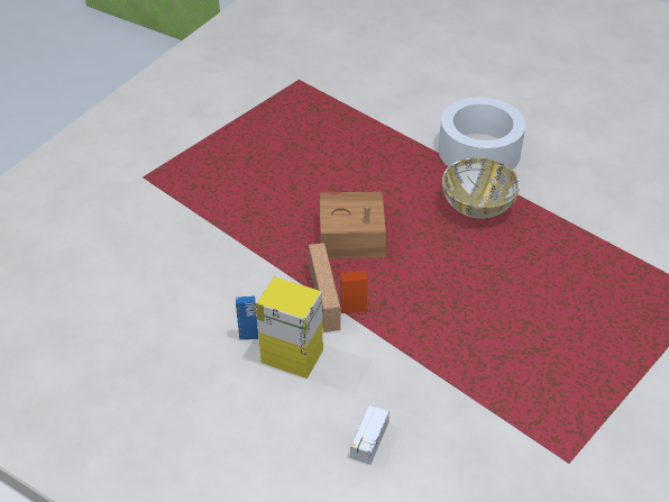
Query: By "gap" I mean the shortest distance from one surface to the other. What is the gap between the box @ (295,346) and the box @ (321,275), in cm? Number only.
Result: 2.3
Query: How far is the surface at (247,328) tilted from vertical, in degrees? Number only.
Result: 0
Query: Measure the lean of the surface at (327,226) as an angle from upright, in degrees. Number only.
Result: 90
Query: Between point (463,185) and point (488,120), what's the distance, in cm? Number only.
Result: 12.5
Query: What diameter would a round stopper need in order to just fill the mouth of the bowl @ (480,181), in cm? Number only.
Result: 8.8
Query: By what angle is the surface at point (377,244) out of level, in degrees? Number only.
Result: 90
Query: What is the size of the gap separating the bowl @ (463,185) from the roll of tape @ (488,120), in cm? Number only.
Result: 0.8
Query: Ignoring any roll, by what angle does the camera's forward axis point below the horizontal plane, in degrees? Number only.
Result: 45
